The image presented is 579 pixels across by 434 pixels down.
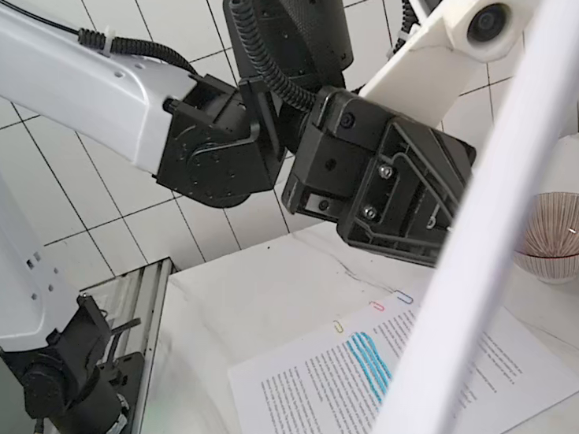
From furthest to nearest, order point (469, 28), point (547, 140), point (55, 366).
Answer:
point (55, 366) > point (469, 28) > point (547, 140)

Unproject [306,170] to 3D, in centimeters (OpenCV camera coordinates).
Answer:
(1.0, -2.2, 27.3)

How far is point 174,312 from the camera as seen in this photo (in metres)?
0.726

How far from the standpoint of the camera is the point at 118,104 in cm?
35.9

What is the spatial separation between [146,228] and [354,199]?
595 mm

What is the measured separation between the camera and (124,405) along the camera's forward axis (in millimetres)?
586

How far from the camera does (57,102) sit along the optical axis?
36.7 cm

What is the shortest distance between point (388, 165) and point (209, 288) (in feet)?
1.712

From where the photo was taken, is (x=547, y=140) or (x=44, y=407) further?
(x=44, y=407)

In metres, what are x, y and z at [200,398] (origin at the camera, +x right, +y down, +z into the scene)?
(-0.093, 0.182, 0.581)

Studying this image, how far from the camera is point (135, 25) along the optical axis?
699mm

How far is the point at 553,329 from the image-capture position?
503 millimetres

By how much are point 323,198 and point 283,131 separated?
0.077 metres

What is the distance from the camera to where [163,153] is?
0.366 meters

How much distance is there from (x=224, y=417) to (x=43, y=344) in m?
0.183

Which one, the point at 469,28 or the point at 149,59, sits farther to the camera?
the point at 149,59

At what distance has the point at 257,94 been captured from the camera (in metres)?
0.339

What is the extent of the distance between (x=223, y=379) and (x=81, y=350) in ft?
0.503

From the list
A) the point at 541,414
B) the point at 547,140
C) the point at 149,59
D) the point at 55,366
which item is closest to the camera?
the point at 547,140

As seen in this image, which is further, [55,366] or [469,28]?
[55,366]

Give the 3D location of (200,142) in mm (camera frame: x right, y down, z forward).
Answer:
(-57, -46, 356)

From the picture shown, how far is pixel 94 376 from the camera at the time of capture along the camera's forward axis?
0.546 m

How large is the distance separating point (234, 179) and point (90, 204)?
0.496 metres
